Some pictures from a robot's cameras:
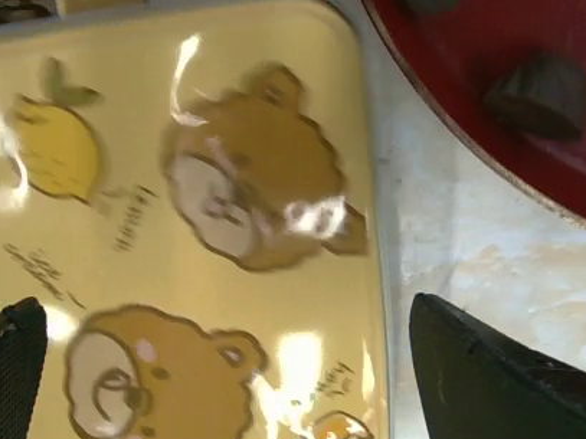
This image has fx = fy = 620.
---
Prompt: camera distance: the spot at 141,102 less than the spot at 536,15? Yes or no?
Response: yes

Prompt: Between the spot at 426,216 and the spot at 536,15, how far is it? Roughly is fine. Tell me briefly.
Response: Somewhere around 7 cm.

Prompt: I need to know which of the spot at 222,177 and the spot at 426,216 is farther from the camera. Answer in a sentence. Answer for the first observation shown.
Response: The spot at 426,216 is farther.

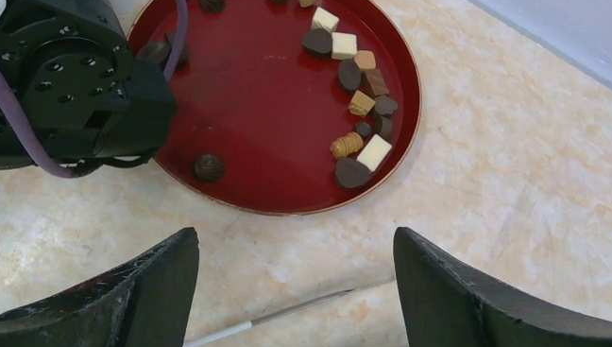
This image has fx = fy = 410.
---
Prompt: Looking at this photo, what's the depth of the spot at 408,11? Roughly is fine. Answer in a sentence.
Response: That's 51 cm.

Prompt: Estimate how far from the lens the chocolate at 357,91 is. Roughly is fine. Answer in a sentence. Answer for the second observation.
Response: That's 42 cm.

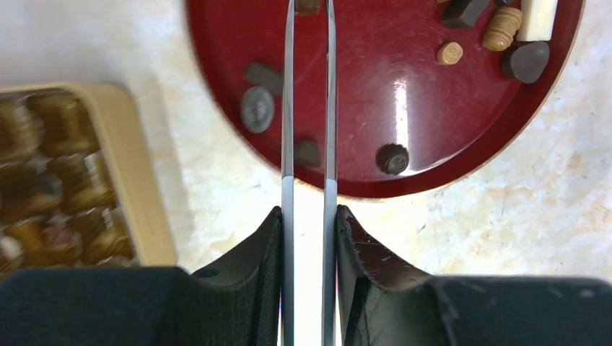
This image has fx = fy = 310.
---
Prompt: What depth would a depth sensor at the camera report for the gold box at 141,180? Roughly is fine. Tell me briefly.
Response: 24 cm.

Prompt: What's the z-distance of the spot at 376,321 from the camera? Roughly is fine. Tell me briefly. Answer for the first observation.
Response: Estimated at 19 cm.

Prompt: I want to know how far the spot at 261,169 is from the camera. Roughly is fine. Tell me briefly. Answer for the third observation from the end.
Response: Roughly 17 cm.

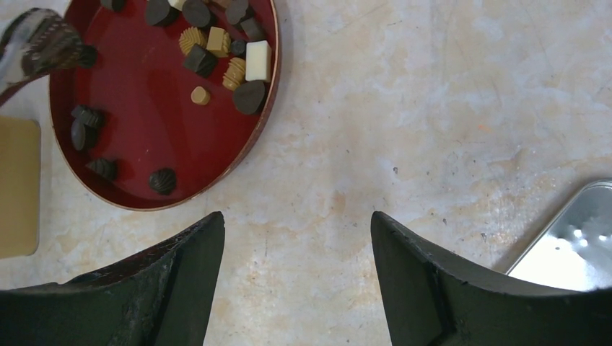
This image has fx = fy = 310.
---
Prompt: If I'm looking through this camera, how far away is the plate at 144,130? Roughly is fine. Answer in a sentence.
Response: I'd say 35 cm.

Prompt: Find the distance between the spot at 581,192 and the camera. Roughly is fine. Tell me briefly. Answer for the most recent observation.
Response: Close to 22 cm.

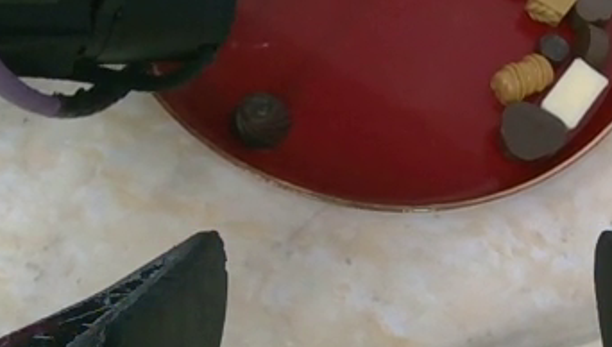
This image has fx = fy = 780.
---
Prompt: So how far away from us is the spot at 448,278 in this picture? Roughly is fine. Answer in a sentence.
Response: It's 37 cm away.

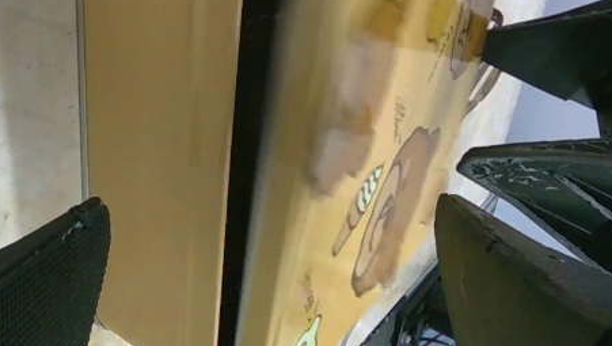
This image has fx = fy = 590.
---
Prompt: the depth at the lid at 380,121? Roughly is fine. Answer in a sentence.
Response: The lid at 380,121 sits about 19 cm away.

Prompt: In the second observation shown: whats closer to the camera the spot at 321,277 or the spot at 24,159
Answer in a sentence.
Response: That's the spot at 24,159.

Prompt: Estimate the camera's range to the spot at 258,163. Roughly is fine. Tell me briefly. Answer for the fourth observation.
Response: 31 cm, roughly.

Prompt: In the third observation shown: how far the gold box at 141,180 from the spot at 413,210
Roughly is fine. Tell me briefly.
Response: About 25 cm, straight-line.

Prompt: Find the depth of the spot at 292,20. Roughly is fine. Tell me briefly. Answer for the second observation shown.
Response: Approximately 47 cm.

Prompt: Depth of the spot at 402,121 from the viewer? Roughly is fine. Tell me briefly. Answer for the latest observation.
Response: Approximately 21 cm.

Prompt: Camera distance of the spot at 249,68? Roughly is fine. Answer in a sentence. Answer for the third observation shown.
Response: It's roughly 23 cm from the lens.

